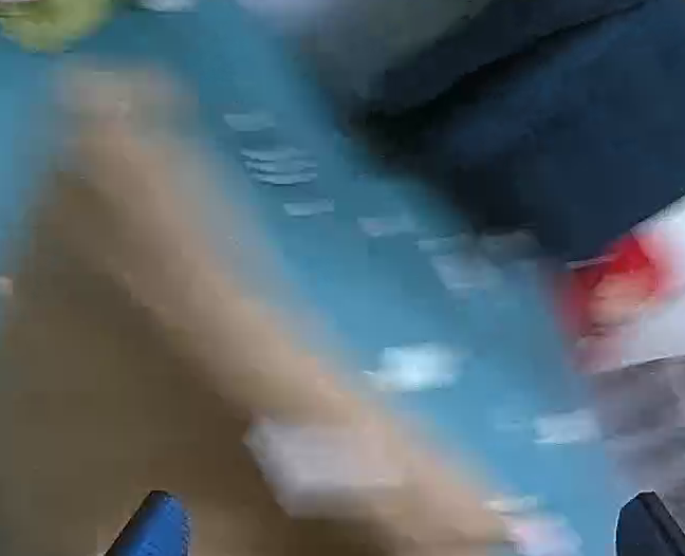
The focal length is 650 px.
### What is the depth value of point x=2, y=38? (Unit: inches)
Approximately 21.2 inches

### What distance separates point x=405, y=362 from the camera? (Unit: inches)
Approximately 33.7 inches

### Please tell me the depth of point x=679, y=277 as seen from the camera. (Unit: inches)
Approximately 75.3 inches

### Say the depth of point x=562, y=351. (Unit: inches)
Approximately 54.9 inches

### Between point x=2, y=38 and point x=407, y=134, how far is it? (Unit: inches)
Approximately 26.8 inches

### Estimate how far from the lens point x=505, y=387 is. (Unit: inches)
Approximately 44.6 inches

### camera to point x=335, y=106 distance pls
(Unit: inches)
Approximately 49.7 inches

